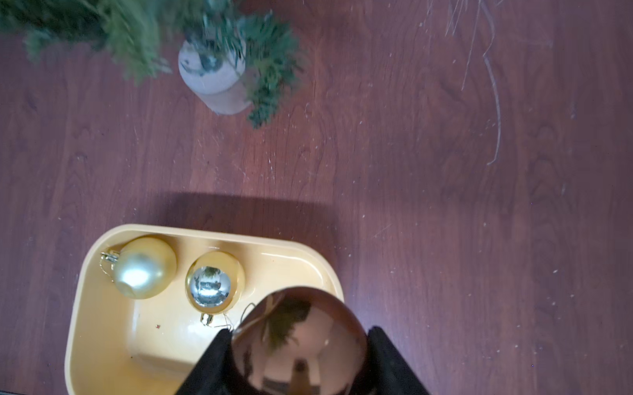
dist the matte gold bauble @ (143, 268) to the yellow rounded-rectangle plastic tray @ (78, 328): 0.079 m
dist the point at (106, 132) to the point at (459, 122): 0.422 m
dist the point at (478, 112) to the point at (529, 312): 0.199 m
dist the point at (380, 183) to the point at (220, 180): 0.183 m
distant one of the point at (106, 132), the yellow rounded-rectangle plastic tray @ (78, 328): The point at (106, 132)
measured depth of the matte gold bauble @ (143, 268): 0.242 m
